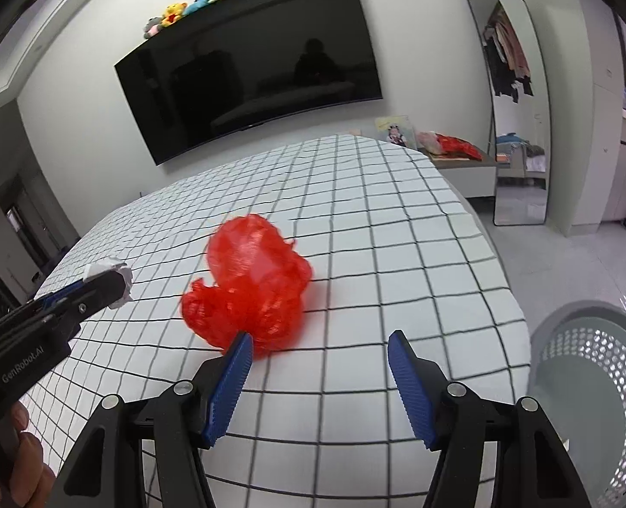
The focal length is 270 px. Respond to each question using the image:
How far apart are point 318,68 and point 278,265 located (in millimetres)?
1292

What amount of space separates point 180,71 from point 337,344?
5.186ft

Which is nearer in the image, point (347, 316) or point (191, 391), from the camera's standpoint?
point (191, 391)

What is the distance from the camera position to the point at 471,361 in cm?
15.6

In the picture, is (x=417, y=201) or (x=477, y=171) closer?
(x=417, y=201)

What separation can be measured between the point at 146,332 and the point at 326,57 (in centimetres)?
134.1

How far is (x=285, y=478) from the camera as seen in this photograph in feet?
0.417

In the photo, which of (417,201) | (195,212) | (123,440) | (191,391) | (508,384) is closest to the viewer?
(123,440)

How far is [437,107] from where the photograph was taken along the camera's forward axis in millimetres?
1163

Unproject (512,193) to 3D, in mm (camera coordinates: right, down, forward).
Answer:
(1149, -379, 1191)

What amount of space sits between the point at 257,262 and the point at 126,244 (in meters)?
0.514

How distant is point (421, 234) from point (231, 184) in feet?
1.430

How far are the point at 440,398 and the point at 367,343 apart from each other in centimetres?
13.1

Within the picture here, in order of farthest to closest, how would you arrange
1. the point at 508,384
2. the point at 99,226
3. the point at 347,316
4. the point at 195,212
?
the point at 99,226 → the point at 195,212 → the point at 347,316 → the point at 508,384

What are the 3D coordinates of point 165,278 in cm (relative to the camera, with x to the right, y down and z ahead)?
(-21.8, 3.2, 34.7)

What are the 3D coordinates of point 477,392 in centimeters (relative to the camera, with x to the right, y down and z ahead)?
(11.3, 9.3, 13.7)

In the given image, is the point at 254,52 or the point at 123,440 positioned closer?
the point at 123,440

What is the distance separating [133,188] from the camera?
63.87 inches

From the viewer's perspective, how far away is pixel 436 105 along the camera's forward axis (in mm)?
1155

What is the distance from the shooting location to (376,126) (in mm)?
1267

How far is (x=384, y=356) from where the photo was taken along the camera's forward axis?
0.183m

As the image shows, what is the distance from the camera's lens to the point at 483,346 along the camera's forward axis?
16.1 cm

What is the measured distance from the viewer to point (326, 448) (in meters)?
0.140
